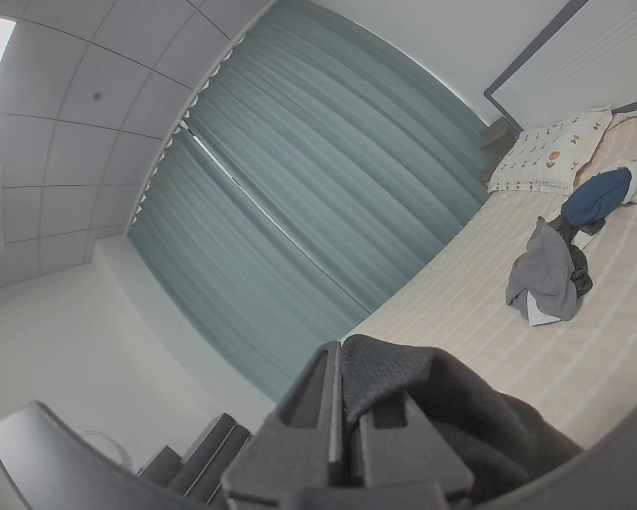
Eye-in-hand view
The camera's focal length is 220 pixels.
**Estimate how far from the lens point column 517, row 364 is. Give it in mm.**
361 millimeters

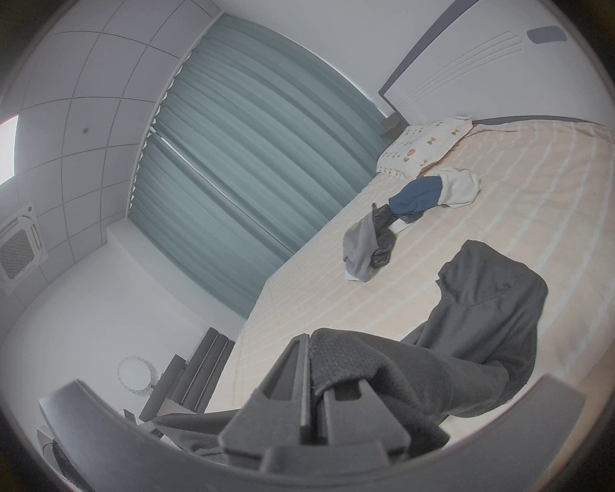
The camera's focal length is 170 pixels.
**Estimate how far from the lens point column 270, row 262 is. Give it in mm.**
2076 millimeters

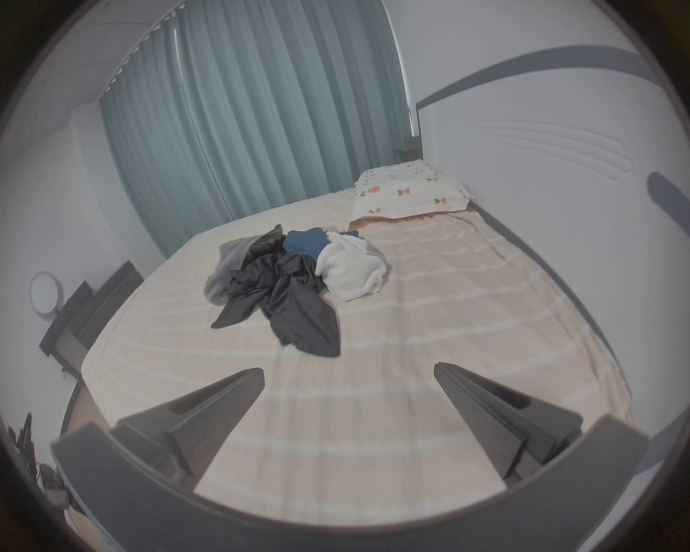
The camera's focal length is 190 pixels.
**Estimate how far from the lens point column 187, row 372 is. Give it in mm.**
314 millimeters

